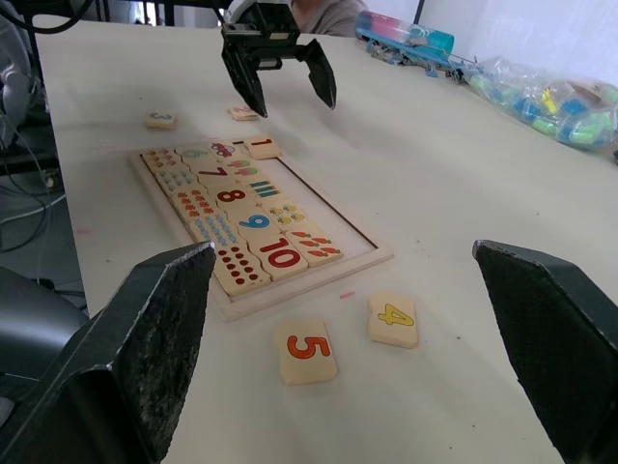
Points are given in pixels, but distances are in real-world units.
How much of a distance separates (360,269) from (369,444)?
0.366ft

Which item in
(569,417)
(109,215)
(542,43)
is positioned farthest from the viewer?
(542,43)

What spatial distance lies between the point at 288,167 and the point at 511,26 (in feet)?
2.509

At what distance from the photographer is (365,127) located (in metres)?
0.456

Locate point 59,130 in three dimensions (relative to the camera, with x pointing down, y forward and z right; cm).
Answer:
(-9.2, 34.4, -22.9)

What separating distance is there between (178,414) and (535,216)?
361mm

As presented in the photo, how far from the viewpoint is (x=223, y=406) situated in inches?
6.53

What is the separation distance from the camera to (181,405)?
7.6cm

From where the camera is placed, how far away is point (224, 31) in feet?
1.171

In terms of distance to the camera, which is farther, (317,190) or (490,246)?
(317,190)

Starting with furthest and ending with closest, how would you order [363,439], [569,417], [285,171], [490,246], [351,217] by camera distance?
[285,171] > [351,217] > [363,439] > [490,246] > [569,417]

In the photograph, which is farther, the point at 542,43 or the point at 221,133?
the point at 542,43

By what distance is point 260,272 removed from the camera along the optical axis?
0.754 ft

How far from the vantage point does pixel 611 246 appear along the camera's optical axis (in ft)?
1.053

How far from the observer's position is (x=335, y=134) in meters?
0.423

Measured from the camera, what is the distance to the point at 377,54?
0.785 m

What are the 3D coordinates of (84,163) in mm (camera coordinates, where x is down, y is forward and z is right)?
(-54, 305, -182)

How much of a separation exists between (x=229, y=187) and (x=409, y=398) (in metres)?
0.199

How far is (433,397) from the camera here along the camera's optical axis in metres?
0.183

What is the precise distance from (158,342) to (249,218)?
0.206 m

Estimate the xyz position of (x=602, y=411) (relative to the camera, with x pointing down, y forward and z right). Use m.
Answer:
(0.029, 0.060, 0.048)

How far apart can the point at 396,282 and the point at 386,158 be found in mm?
186

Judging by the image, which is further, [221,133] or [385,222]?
[221,133]
